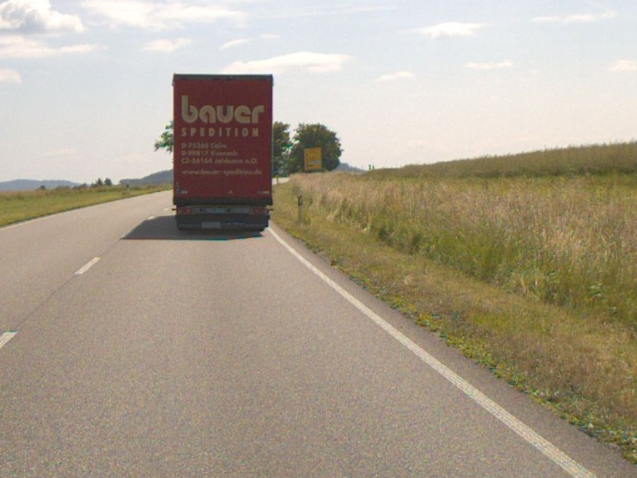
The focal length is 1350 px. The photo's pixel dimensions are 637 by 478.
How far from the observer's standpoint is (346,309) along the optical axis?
16054 mm

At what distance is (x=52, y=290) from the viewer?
18.0 m

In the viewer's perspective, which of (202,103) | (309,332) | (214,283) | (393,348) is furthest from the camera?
(202,103)

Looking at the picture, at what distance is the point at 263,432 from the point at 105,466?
1.31 metres

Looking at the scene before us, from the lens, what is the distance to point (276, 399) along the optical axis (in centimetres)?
943

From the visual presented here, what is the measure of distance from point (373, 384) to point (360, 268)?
1298cm

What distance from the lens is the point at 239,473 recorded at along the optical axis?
7.11 metres

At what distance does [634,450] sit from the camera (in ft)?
26.6

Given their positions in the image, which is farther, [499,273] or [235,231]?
[235,231]

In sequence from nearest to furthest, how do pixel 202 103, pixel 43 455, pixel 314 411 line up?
pixel 43 455, pixel 314 411, pixel 202 103

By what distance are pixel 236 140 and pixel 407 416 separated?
25.0 metres

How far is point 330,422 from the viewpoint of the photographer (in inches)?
337

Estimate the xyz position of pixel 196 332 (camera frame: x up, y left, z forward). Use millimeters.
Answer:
(-880, 1204, 13296)

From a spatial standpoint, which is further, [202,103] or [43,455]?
[202,103]

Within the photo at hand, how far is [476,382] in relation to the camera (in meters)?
10.6

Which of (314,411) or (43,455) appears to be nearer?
(43,455)

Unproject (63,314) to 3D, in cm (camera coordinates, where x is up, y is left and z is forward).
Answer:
(-81, 283, 1483)

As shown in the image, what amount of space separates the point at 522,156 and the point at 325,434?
59.6m

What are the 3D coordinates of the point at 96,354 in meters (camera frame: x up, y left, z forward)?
(-0.96, 1.93, 11.67)

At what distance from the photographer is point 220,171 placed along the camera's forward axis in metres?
33.6

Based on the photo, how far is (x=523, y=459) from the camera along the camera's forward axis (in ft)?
25.1

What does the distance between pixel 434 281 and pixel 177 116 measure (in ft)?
48.9

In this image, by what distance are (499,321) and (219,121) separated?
19767 mm
